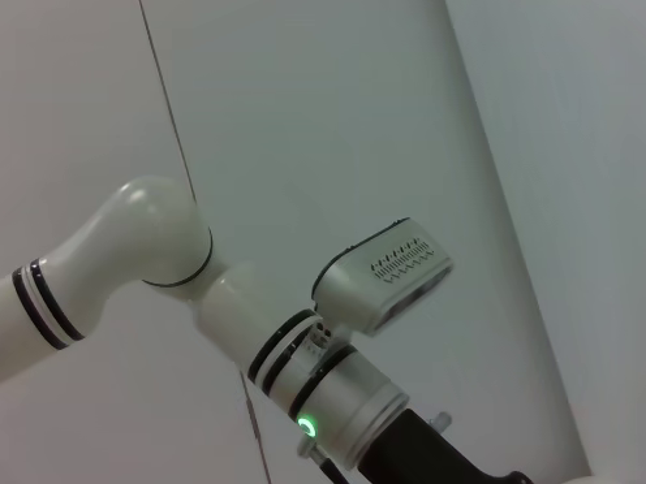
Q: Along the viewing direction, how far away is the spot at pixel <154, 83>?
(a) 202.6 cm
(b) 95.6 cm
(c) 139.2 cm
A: (b) 95.6 cm
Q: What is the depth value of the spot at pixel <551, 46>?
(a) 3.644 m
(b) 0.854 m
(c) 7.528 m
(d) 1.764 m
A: (b) 0.854 m
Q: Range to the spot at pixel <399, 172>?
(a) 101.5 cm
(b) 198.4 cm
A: (a) 101.5 cm
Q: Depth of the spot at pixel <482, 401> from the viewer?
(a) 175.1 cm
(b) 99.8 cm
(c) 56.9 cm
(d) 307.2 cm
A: (b) 99.8 cm
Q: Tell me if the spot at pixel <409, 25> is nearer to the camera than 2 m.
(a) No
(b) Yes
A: (b) Yes
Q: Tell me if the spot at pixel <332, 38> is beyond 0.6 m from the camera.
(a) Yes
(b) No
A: (a) Yes
